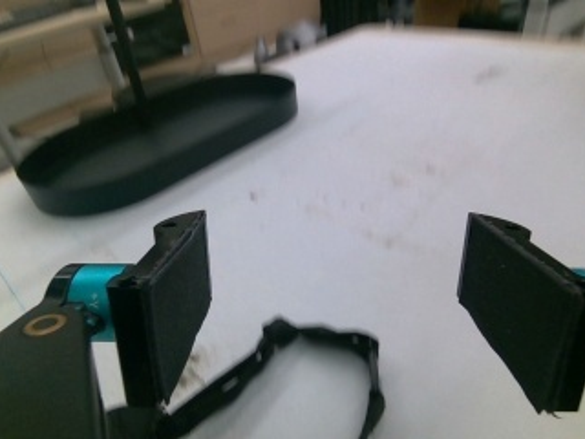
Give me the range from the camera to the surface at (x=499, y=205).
276 mm.

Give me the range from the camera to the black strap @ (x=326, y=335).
202 mm.

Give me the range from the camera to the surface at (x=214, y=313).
227 mm.

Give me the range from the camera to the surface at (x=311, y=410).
176 mm.

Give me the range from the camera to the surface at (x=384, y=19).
3107 mm.

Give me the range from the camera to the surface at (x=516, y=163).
318 mm.

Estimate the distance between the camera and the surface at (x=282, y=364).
196 mm.

